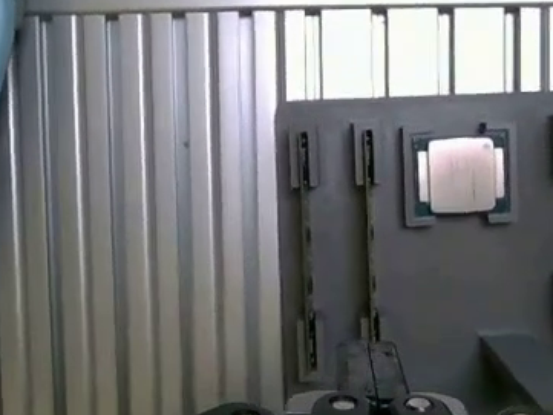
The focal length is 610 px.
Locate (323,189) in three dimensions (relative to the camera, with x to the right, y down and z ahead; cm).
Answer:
(2.8, -1.1, 35.7)

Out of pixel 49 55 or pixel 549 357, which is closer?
pixel 549 357

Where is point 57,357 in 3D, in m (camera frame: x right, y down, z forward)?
(-0.135, 0.092, 0.384)

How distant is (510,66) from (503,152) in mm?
57

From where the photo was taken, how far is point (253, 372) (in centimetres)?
37.6

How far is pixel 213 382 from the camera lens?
378mm

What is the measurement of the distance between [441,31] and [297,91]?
9.4cm

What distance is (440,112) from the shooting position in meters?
0.347

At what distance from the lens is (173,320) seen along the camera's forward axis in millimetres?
376

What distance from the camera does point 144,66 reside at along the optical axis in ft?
1.203

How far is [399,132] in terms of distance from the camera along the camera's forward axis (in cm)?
34.9

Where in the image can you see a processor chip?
[460,178]

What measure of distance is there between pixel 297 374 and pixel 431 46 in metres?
0.214

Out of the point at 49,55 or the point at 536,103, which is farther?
the point at 49,55

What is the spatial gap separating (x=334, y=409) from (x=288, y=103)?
0.874 feet

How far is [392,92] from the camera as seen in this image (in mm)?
354

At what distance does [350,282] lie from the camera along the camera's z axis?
1.178 ft

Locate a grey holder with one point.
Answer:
[532,268]
